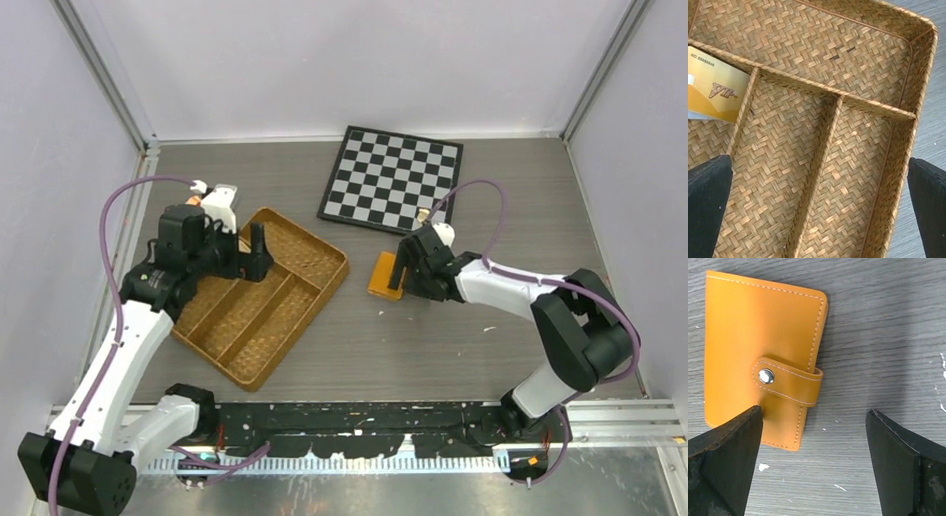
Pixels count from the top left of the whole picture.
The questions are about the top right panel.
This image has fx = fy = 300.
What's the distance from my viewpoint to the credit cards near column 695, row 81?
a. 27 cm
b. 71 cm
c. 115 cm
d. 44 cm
a
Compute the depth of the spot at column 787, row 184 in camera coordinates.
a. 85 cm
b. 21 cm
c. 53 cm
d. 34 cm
d
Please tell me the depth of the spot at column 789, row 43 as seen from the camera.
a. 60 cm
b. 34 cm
b
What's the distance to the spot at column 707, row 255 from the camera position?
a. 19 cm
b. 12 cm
b
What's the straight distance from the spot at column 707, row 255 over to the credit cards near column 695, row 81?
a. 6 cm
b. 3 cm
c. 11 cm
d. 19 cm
d
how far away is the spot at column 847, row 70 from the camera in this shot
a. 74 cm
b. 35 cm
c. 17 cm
b
